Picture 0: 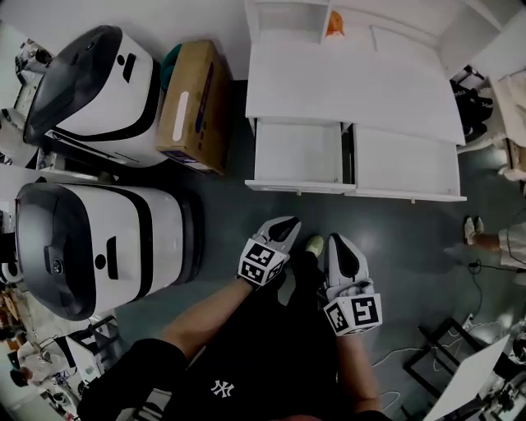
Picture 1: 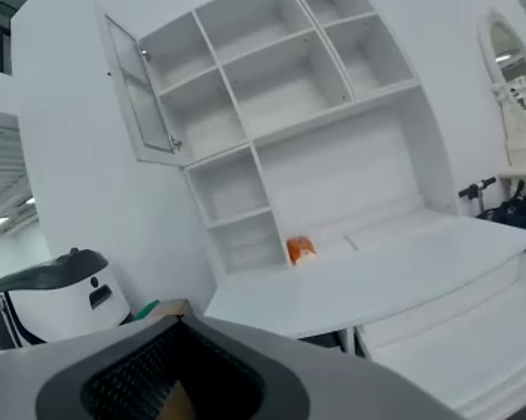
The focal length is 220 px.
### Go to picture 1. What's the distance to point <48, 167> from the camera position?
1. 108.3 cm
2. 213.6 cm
1.

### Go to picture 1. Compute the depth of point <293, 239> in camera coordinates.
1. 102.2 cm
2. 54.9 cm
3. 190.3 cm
1.

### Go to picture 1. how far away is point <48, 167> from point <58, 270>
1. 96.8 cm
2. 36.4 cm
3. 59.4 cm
1.

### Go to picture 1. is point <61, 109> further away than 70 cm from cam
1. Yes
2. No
1.

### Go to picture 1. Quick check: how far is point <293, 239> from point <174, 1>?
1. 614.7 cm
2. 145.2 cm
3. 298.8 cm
2.

